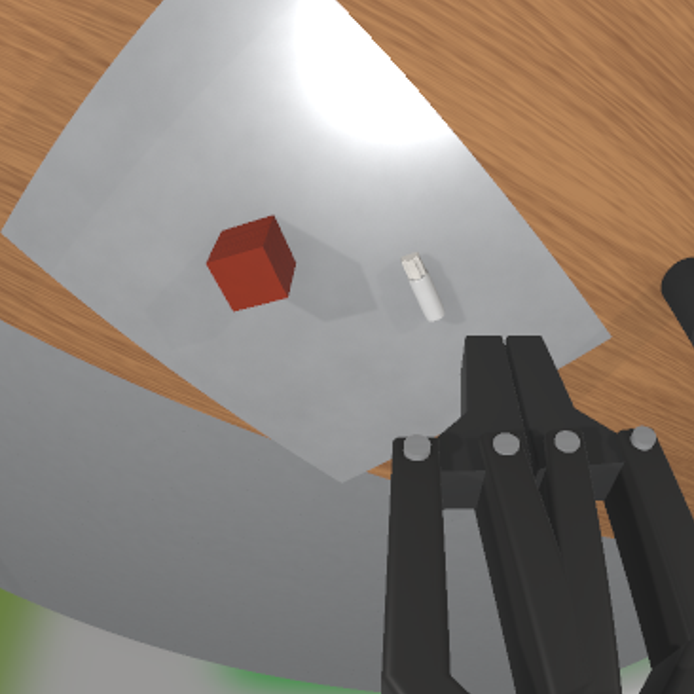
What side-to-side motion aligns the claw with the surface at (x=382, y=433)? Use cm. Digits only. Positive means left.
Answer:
3.2
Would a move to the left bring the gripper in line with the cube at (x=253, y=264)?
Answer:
Yes.
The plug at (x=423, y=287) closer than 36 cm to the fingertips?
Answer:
Yes.
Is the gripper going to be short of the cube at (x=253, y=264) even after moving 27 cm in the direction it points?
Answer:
No.
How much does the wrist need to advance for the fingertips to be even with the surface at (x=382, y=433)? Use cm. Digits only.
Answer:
22.5
